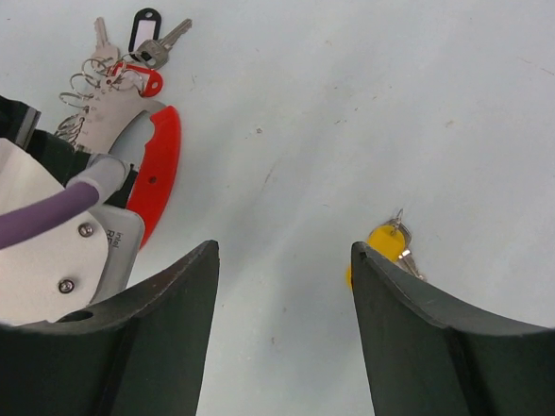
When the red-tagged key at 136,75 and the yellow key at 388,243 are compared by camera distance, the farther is the red-tagged key.
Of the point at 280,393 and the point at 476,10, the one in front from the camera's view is the point at 280,393.
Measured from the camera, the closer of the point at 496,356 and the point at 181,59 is the point at 496,356.
